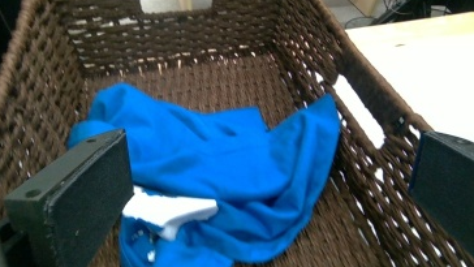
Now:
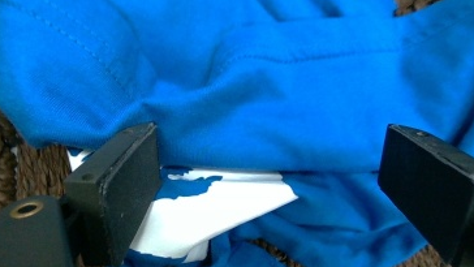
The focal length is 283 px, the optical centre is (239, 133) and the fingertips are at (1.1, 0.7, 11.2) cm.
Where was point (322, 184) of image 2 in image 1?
[234, 205]
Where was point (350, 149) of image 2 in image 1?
[246, 185]
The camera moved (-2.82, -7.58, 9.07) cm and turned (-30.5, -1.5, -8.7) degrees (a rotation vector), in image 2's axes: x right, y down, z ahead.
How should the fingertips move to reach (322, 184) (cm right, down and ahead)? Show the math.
Same point in image 1: (234, 205)
Lens distortion: small
Corrected for the turn = (234, 205) rotated by (30.5, 1.5, 8.7) degrees = (242, 50)
Parallax in y = 50 − 184 = -134 px
Pixels from centre = 50 − 133 = -83 px
Depth = (focal length × move down − pixels from centre × move ahead) / parallax = (283 × (-7.58) − (-83) × 9.07) / (-134) = (-2145.14 − (-752.81)) / (-134) = -1392.33 / (-134) = 10.4 cm
Right of the camera = (x − centre x) × depth / focal length = (322 − 239) × 10.4 / 283 = 3.1 cm
Down from the camera = (y − centre y) × depth / focal length = (184 − 133) × 10.4 / 283 = 1.9 cm
From the fingertips = (right, down, depth) − fingertips = (3.1, 1.9, 10.4) − (1.1, 0.7, 11.2) = (2.0, 1.2, -0.8) cm
Is that point where the fingertips would close? yes
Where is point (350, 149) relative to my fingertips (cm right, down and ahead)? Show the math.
Same point in image 1: (246, 185)
Lens distortion: small
Corrected for the turn = (246, 185) rotated by (30.5, 1.5, 8.7) degrees = (258, 31)
Parallax in y = 31 − 149 = -118 px
Pixels from centre = 31 − 133 = -102 px
Depth = (focal length × move down − pixels from centre × move ahead) / parallax = (283 × (-7.58) − (-102) × 9.07) / (-118) = (-2145.14 − (-925.14)) / (-118) = -1220 / (-118) = 10.3 cm
Right of the camera = (x − centre x) × depth / focal length = (350 − 239) × 10.3 / 283 = 4.0 cm
Down from the camera = (y − centre y) × depth / focal length = (149 − 133) × 10.3 / 283 = 0.6 cm
From the fingertips = (right, down, depth) − fingertips = (4.0, 0.6, 10.3) − (1.1, 0.7, 11.2) = (2.9, -0.1, -0.9) cm
Is that point where the fingertips would close? maybe
